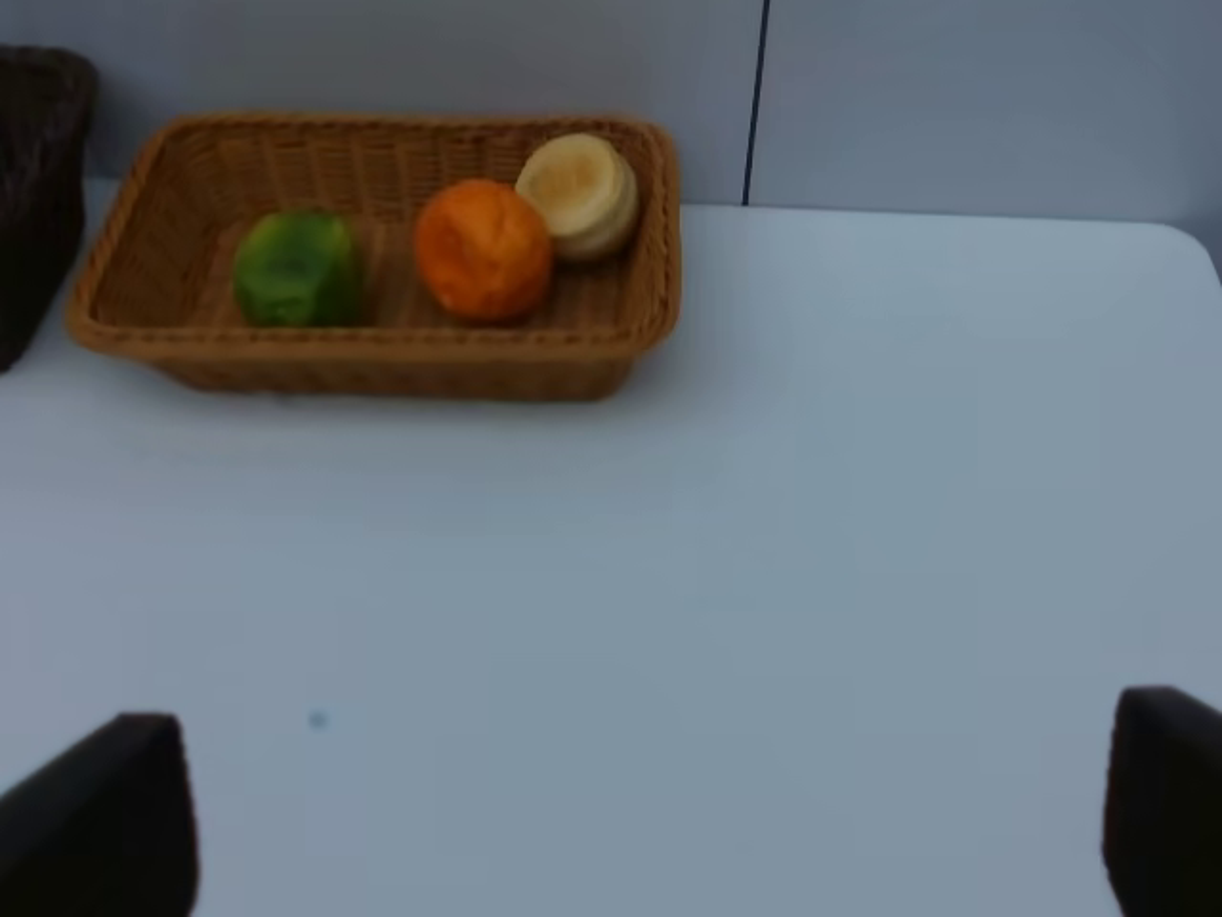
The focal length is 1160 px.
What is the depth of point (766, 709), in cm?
48.4
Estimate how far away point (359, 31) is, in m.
0.64
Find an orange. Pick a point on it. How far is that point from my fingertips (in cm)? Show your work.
Where the fingertips would meet: at (639, 751), depth ≈ 12.0 cm
Orange: at (482, 239), depth ≈ 58.8 cm
Ahead = object depth - fingertip depth = 58.8 - 12.0 = 46.8 cm
Right of the fingertips ≈ -7.0 cm
Down from the fingertips ≈ -14.2 cm
Straight-line distance = sqrt(ahead^2 + right^2 + down^2) = sqrt(46.8^2 + (-7.0)^2 + (-14.2)^2) = 49.4 cm
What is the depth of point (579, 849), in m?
0.44
